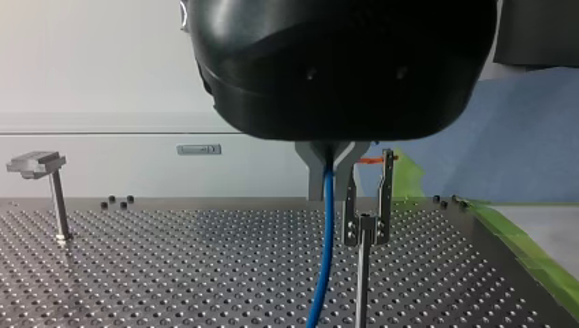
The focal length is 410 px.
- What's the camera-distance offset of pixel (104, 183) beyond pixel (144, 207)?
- approximately 50.7 cm
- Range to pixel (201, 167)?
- approximately 113.4 cm
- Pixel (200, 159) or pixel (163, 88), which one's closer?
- pixel (200, 159)
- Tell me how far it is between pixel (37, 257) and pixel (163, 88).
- approximately 95.1 cm
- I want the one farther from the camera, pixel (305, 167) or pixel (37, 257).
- pixel (305, 167)
